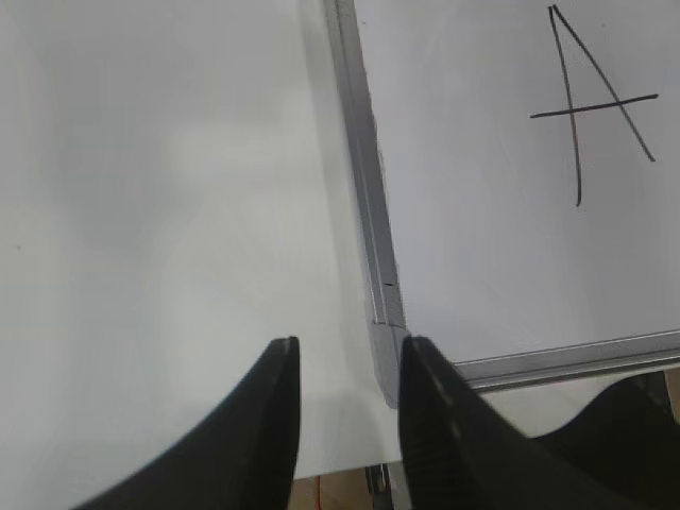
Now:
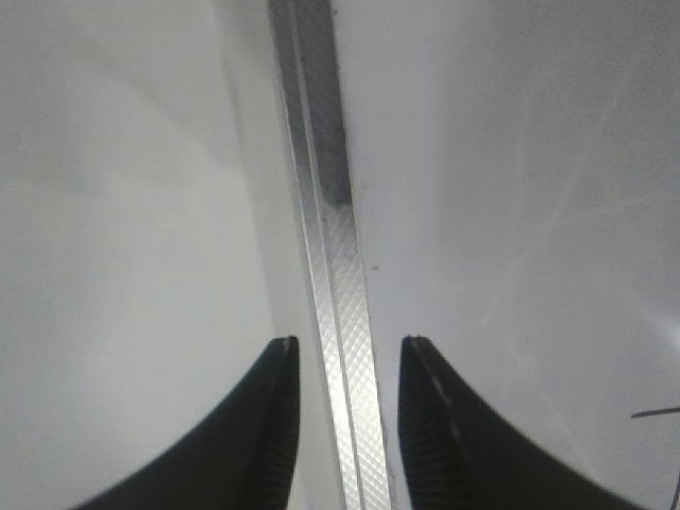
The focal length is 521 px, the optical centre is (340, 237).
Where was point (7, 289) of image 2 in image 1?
[161, 54]
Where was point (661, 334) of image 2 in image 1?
[540, 79]
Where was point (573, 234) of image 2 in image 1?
[472, 17]
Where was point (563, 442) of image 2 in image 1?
[493, 158]
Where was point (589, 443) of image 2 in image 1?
[511, 159]
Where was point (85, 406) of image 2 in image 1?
[192, 129]
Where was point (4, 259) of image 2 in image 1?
[162, 37]
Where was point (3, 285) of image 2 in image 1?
[159, 51]
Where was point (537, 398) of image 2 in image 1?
[469, 124]
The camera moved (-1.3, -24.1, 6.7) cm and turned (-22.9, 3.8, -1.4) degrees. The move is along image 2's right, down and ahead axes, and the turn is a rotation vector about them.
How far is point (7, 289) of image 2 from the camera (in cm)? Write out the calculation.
Match in image 1: (161, 54)
Lens distortion: small
With the camera's turn undone = (161, 54) rotated by (22.9, -3.8, 1.4) degrees = (73, -255)
Shift in y = -255 - 289 = -544 px
Pixels from centre = -255 - 237 = -492 px
Depth = (focal length × move down - pixels from centre × move ahead) / shift = (521 × (-24.1) - (-492) × 6.7) / (-544) = (-12556.1 - (-3296.4)) / (-544) = -9259.7 / (-544) = 17.0 cm
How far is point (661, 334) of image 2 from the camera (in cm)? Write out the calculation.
Match in image 1: (540, 79)
Lens distortion: small
With the camera's turn undone = (540, 79) rotated by (22.9, -3.8, 1.4) degrees = (550, -181)
Shift in y = -181 - 334 = -515 px
Pixels from centre = -181 - 237 = -418 px
Depth = (focal length × move down - pixels from centre × move ahead) / shift = (521 × (-24.1) - (-418) × 6.7) / (-515) = (-12556.1 - (-2800.6)) / (-515) = -9755.5 / (-515) = 18.9 cm
